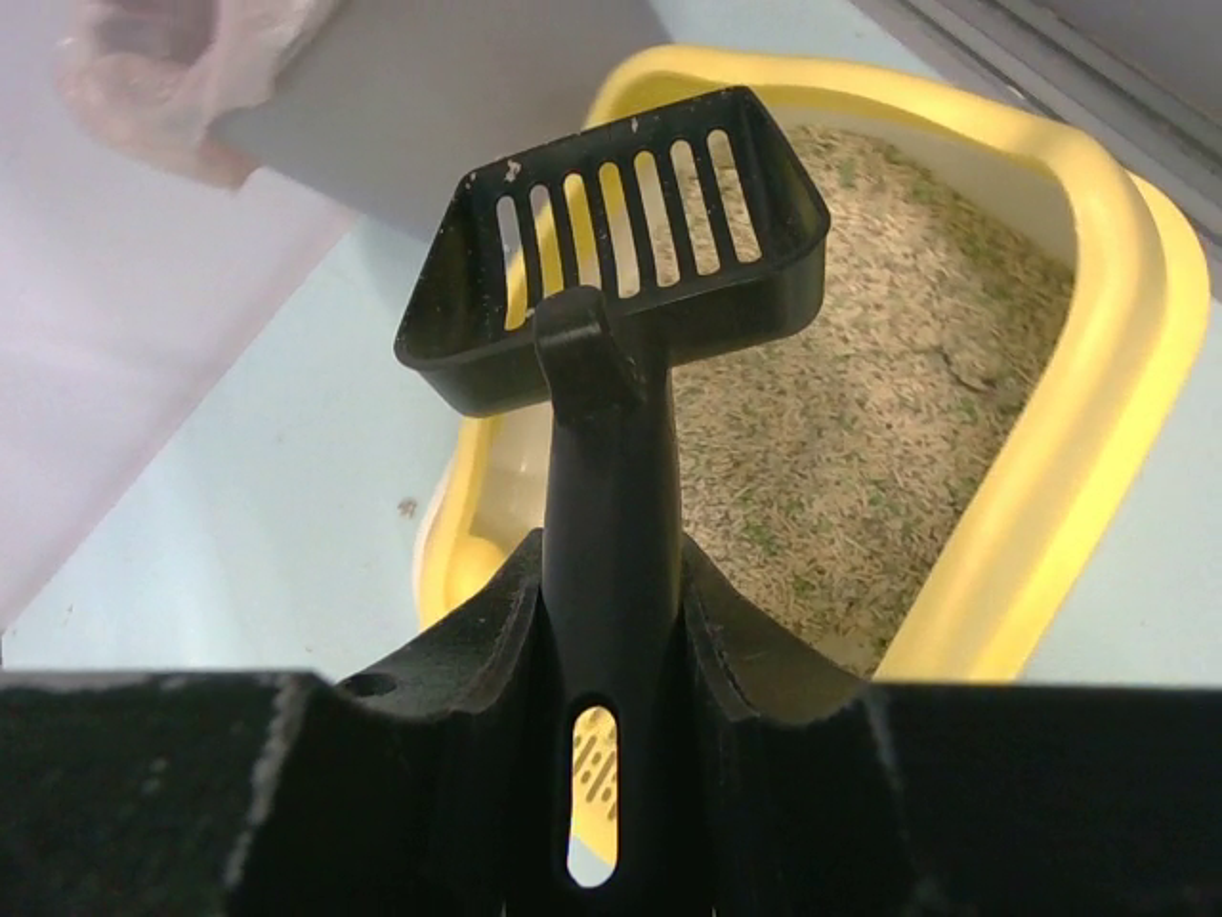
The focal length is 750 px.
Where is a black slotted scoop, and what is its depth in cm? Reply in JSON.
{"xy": [493, 373], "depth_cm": 16.0}
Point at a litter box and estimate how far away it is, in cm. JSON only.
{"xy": [1028, 530], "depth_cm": 23.4}
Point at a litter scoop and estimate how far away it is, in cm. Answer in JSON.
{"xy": [587, 348], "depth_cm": 11.9}
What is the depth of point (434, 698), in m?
0.072
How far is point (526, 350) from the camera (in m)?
0.154
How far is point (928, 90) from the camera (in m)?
0.259
